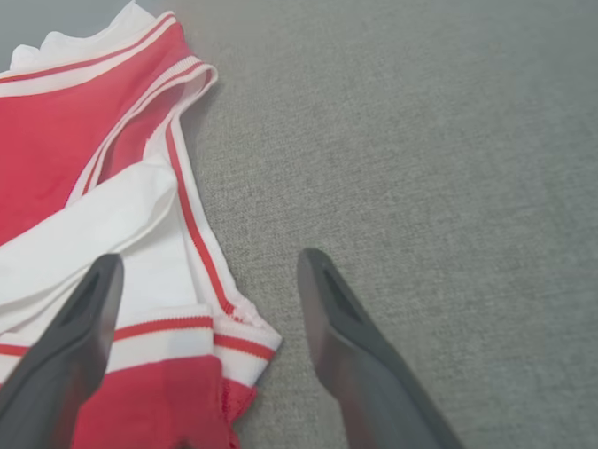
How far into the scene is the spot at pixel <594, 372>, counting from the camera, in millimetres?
About 110 millimetres

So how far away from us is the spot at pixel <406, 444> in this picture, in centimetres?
About 6.5 centimetres

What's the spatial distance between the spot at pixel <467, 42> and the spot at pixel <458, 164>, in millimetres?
About 66 millimetres

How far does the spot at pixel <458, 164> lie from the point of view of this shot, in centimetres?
About 15.0 centimetres

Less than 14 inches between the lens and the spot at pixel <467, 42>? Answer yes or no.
Yes

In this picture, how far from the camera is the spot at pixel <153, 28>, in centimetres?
About 25.2 centimetres

